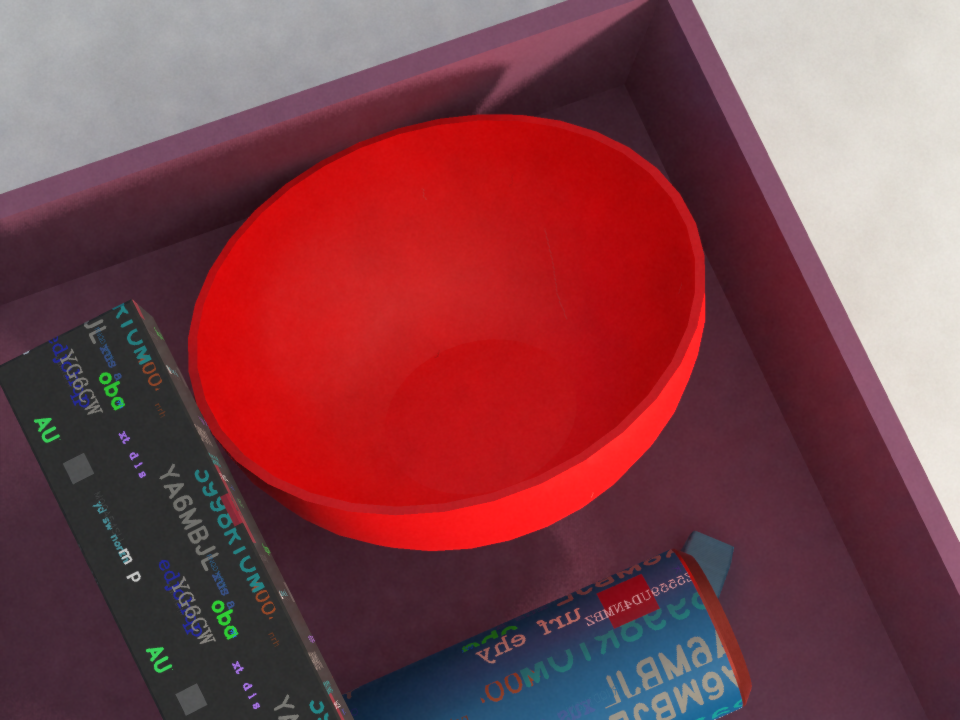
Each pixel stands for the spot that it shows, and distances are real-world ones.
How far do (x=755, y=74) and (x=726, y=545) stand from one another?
182mm

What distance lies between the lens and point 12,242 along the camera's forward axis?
2.000ft

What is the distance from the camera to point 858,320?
690 mm

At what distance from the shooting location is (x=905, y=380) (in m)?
0.69

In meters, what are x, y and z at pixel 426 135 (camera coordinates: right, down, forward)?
(-0.018, -0.076, 0.650)

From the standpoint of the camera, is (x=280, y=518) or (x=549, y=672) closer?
(x=549, y=672)

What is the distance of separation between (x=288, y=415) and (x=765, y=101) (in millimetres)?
217

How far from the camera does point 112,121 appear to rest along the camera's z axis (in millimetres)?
683

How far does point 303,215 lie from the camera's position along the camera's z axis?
0.65 metres

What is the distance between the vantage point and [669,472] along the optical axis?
663 mm

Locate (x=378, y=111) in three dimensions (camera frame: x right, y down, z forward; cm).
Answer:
(-3.3, -8.1, 63.3)

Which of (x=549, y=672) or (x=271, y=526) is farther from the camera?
(x=271, y=526)

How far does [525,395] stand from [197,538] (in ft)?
0.47

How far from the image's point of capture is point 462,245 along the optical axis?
66.8 centimetres

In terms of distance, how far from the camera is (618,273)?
2.107 feet

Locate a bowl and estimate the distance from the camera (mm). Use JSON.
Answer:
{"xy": [451, 330], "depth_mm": 665}

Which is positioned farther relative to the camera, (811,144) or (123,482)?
(811,144)

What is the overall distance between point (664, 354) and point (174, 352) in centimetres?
16.8
